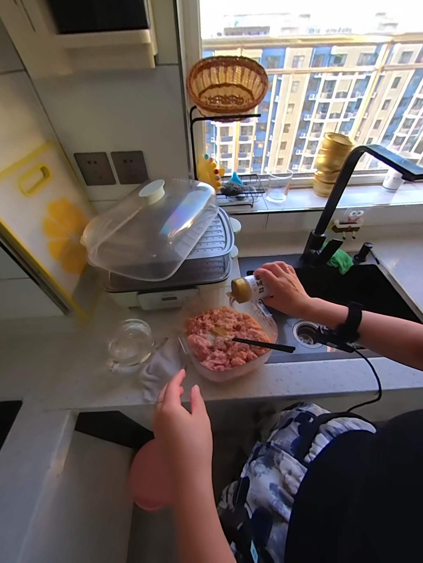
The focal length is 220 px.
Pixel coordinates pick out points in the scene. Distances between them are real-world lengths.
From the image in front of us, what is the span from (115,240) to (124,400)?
34.3cm

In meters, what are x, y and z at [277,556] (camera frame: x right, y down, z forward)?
(0.072, 0.303, 0.238)

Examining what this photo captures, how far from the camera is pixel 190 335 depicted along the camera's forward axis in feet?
1.75

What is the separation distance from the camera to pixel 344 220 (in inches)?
28.04

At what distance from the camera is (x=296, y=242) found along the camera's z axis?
2.470ft

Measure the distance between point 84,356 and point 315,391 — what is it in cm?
54.3

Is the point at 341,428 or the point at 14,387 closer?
the point at 341,428

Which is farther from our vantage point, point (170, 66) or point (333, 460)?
point (170, 66)

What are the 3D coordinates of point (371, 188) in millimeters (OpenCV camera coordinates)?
(574, -335, 777)

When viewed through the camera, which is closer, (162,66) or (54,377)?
(162,66)

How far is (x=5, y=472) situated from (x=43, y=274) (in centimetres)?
36.8

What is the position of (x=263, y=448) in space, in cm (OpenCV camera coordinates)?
(8.4, 27.1, 35.1)

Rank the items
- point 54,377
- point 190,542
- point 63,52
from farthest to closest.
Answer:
1. point 54,377
2. point 63,52
3. point 190,542

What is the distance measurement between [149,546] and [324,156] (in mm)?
1533

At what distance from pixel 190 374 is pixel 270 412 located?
36.9cm

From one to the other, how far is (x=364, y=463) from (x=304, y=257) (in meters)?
0.55

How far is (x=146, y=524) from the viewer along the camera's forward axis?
34.18 inches

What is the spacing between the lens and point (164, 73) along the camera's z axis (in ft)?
1.46

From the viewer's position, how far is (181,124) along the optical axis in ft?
1.74

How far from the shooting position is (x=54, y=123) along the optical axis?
487 mm

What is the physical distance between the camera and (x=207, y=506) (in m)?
0.21

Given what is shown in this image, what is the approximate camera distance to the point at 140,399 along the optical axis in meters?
0.47

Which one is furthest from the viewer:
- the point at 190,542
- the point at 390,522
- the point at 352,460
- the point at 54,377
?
the point at 54,377
